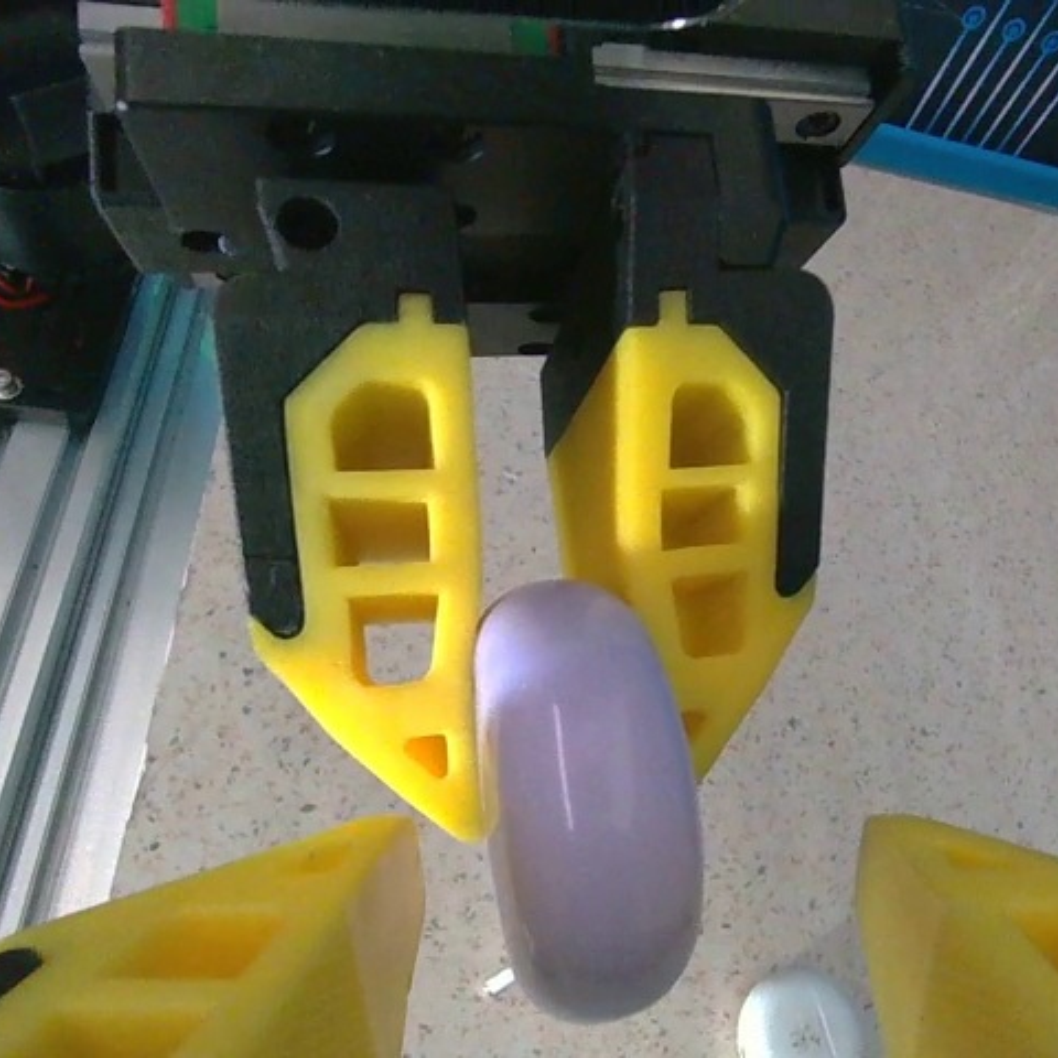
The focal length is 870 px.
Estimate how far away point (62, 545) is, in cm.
36.1
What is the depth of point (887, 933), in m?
0.084
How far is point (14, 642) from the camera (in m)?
0.338
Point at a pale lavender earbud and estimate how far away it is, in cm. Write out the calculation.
Pixel: (587, 765)
Edges: (498, 808), (696, 789)
Apparent span = √((696 - 498)² + (808 - 789)²) = 199 px
Real span ≈ 2.0 cm
Depth = focal length × real span / apparent span = 870 × 2.0 / 199 = 8.7 cm
